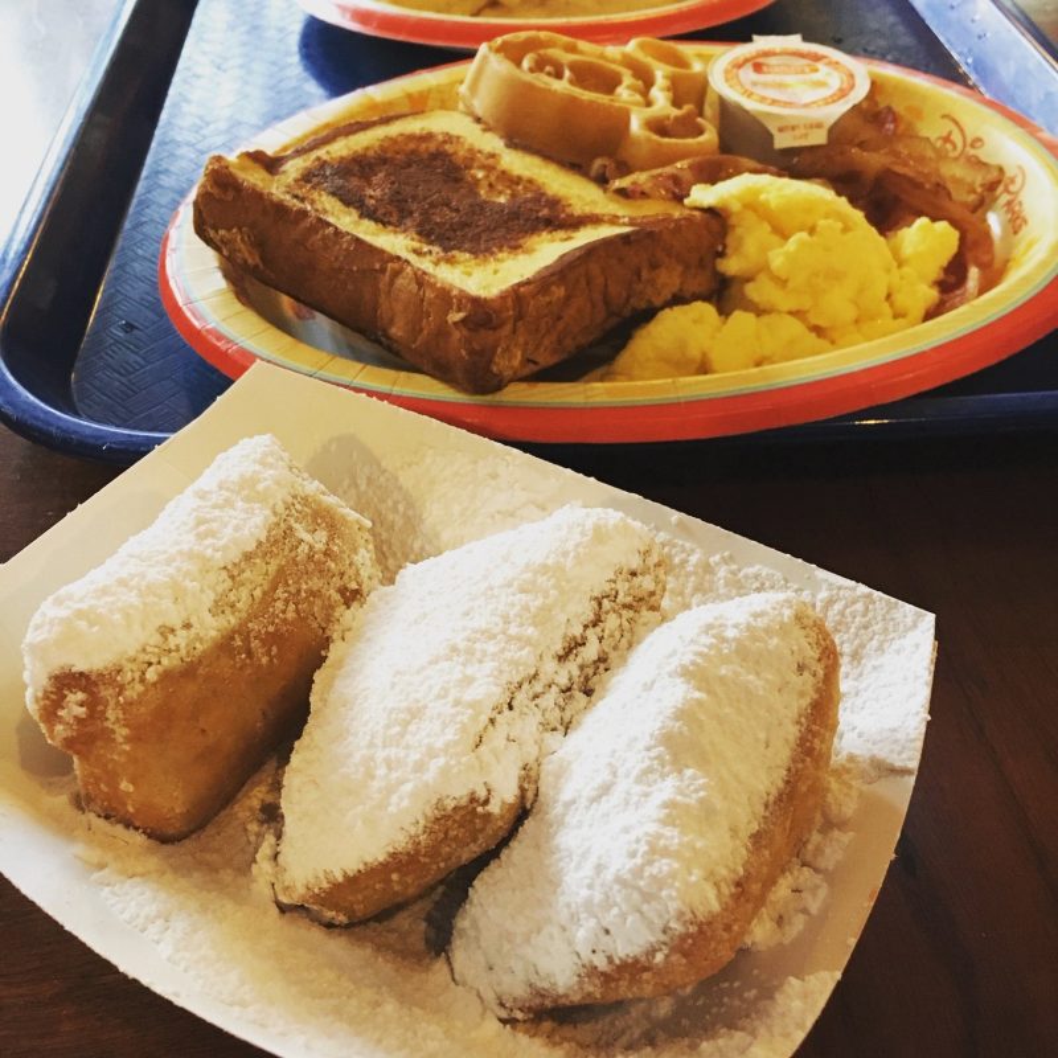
need distance the beignet @ (454, 705) to point (4, 755)
Use centimeters.
=> Roughly 8.0 cm.
Say whether the scrambled egg @ (792, 282) sits closer to the lens than the beignet @ (454, 705) does. Return a boolean.
=> False
Given 60 cm, is the french toast @ (451, 245) nearer the camera than that? Return a boolean.
=> True
Verify: point (4, 755) has smaller depth from the camera than point (1003, 205). Return a boolean.
=> True
How much farther into the scene does the plastic lid on syrup cup @ (782, 94) lie than point (438, 636), in centimeters?
=> Approximately 15.3 cm.
What is the depth value of point (410, 524), in centimeters?
=> The depth is 29.8 cm.
